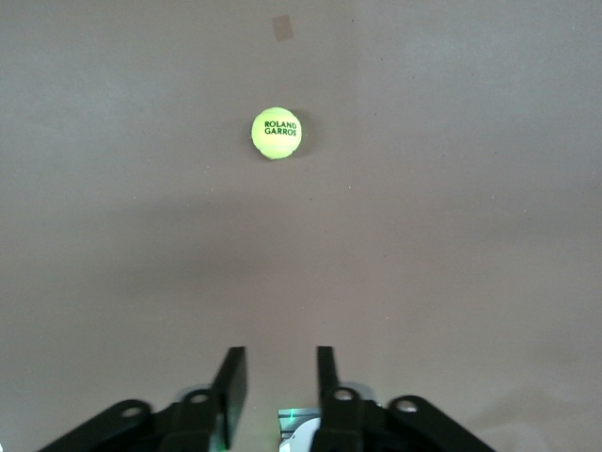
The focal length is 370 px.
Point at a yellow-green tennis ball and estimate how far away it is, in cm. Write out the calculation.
Position in the image: (277, 127)
Edge pixels: (258, 114), (293, 150)
Size in the image = sqrt((293 - 258)**2 + (150 - 114)**2) = 50 px
True size ~ 6.5 cm
Distance from the camera = focal length * true size / size in the image = 370 * 6.5 / 50 = 48.1 cm
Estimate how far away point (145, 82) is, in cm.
52.2
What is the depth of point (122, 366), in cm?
67.2
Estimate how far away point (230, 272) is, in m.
0.606
